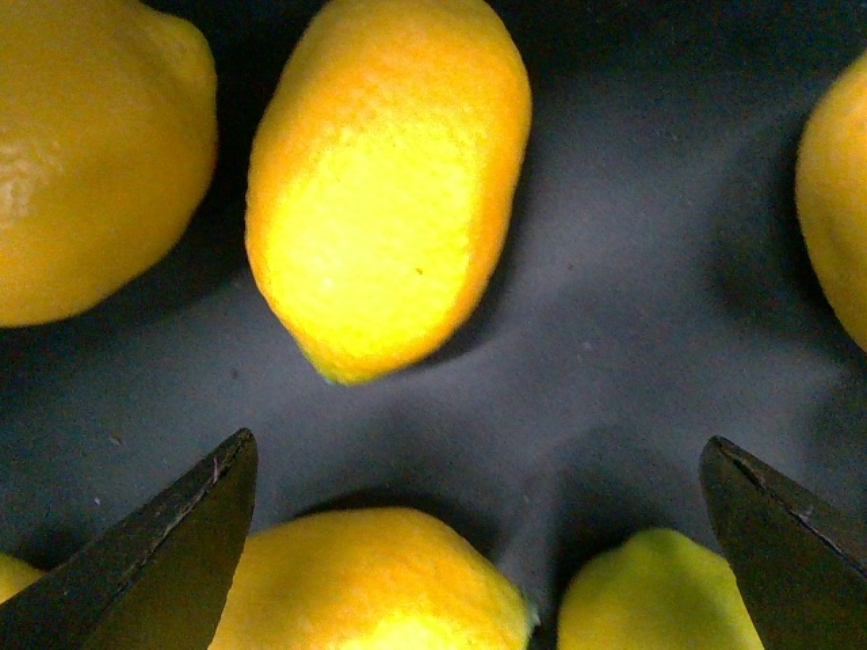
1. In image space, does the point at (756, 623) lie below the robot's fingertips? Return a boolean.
True
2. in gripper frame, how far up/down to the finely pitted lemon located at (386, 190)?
Up: 1.7 inches
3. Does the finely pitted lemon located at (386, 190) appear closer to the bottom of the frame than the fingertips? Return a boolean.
False
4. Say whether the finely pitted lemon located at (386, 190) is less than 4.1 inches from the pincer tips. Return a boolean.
True
